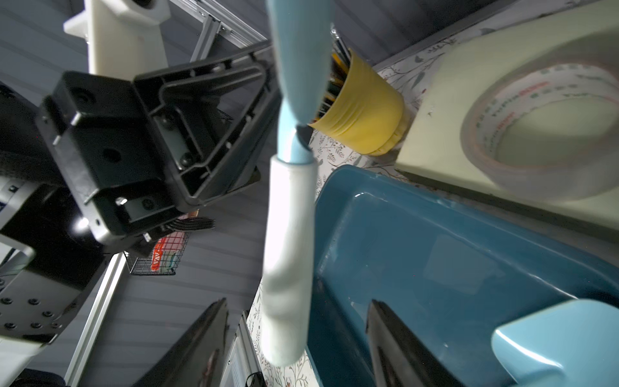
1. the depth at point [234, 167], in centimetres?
roughly 11 centimetres
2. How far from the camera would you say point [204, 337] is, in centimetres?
roughly 7 centimetres
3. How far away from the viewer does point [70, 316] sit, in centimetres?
roughly 16 centimetres
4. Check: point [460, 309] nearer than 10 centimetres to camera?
nope
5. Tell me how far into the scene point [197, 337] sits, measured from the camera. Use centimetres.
roughly 7 centimetres
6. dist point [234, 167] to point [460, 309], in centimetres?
roughly 26 centimetres
